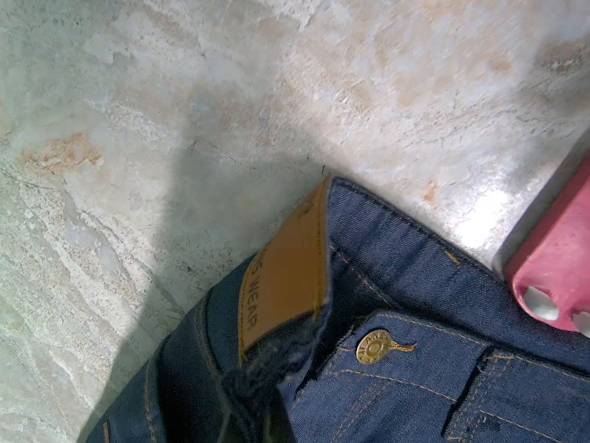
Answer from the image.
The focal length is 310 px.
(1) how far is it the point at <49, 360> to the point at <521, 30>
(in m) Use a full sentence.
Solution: The distance of the point at <49, 360> from the point at <521, 30> is about 0.335 meters.
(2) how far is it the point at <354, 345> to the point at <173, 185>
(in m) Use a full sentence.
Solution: The distance of the point at <354, 345> from the point at <173, 185> is about 0.129 meters.
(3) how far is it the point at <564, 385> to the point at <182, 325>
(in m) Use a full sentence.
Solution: The distance of the point at <564, 385> from the point at <182, 325> is about 0.204 meters.
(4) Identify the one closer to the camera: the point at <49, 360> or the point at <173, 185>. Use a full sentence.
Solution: In the depth comparison of the point at <49, 360> and the point at <173, 185>, the closer one is the point at <173, 185>.
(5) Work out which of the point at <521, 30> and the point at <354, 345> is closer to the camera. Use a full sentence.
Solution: Of the point at <354, 345> and the point at <521, 30>, the one nearer the lens is the point at <521, 30>.
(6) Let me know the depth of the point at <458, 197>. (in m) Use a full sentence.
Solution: The distance between the lens and the point at <458, 197> is 0.161 meters.
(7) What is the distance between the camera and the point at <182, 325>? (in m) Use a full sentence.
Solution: The z-distance from the camera to the point at <182, 325> is 0.181 meters.
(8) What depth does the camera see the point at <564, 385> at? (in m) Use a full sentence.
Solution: Along the camera's viewing axis, the point at <564, 385> is 0.177 meters out.
